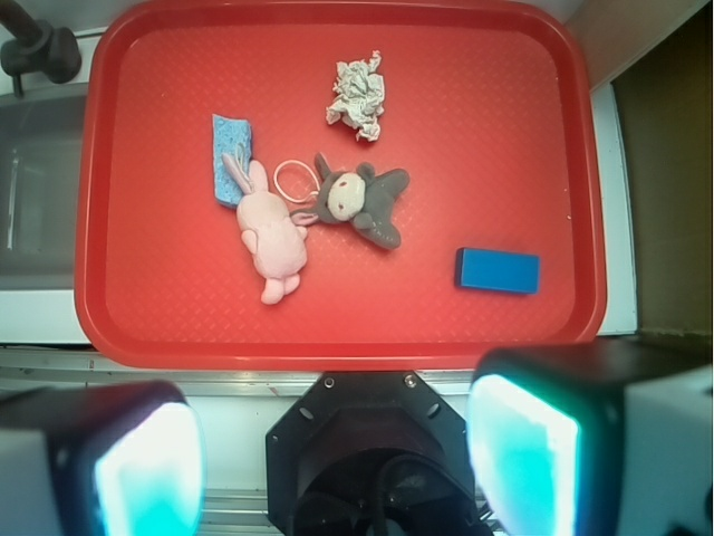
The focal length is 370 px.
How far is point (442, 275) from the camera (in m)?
0.286
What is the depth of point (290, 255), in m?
0.258
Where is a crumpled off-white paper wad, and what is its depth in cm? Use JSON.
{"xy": [359, 96], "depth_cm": 27.3}
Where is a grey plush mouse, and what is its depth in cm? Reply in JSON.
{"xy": [364, 201], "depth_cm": 25.4}
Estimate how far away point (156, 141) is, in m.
0.289
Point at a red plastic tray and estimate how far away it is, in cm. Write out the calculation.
Pixel: (134, 323)
Opposite edges: (80, 185), (597, 185)
Size in pixels = 597 - 80 = 517 px
Actual size: about 40.3 cm
Depth = focal length * actual size / size in pixels = 370 * 40.3 / 517 = 28.8 cm
